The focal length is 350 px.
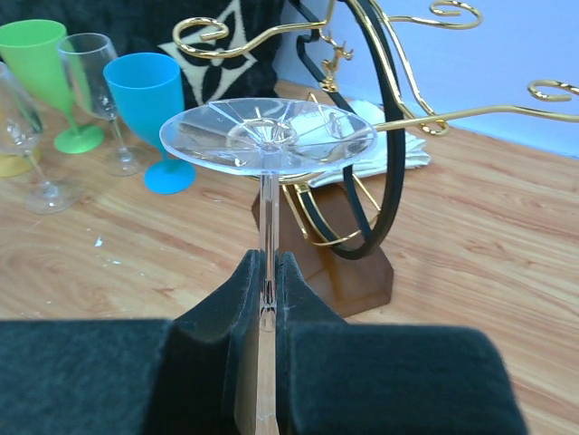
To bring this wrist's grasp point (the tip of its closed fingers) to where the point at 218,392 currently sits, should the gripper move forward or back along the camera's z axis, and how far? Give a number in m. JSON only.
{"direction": "back", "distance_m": 0.093}

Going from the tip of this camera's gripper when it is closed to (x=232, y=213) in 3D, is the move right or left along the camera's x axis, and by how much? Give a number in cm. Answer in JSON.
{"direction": "left", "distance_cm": 6.9}

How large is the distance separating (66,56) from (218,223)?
0.258 m

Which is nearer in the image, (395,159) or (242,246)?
(395,159)

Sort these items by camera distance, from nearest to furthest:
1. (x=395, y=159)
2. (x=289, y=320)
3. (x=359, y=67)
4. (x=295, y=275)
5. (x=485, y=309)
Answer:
(x=289, y=320), (x=295, y=275), (x=395, y=159), (x=485, y=309), (x=359, y=67)

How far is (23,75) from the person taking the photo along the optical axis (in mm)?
444

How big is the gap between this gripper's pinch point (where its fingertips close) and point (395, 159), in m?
0.139

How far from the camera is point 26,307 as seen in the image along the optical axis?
1.242 ft

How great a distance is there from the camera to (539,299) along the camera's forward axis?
0.423m

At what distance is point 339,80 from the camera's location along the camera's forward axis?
716 millimetres

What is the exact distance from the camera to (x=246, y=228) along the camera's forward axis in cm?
46.8

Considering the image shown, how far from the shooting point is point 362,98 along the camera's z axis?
2.373 feet

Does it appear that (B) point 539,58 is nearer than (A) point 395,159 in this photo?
No

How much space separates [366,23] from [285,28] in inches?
2.47

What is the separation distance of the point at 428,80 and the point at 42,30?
0.619 metres

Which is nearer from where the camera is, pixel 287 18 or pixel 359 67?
pixel 287 18

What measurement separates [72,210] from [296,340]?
52.5 cm

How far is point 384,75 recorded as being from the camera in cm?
22.7

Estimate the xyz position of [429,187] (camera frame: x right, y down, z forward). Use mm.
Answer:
(220, -43, 541)

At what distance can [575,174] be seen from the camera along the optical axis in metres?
0.583

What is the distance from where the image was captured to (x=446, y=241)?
473 millimetres

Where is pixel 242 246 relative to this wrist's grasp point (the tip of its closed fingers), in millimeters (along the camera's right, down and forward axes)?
(-49, 21, 298)

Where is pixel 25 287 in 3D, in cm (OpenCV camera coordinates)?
(-29.5, 8.2, 39.4)

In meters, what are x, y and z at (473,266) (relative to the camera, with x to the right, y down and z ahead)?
(0.239, 0.066, 0.448)

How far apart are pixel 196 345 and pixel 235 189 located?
18.79 inches

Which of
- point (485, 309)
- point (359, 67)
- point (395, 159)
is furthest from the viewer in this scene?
point (359, 67)

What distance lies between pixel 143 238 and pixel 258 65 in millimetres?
322
